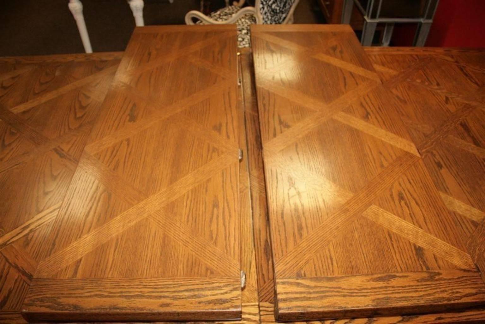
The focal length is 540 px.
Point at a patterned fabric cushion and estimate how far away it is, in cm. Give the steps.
Pixel: (239, 23)
Endpoints: (218, 9), (250, 35)
Apparent size = √((250 - 218)² + (35 - 9)²) = 41 px
True size ≈ 28.0 cm
Depth = focal length · true size / apparent size = 540 · 28.0 / 41 = 368.8 cm
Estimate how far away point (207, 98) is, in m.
2.580
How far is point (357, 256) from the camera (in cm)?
206.5
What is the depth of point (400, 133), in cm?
243.0
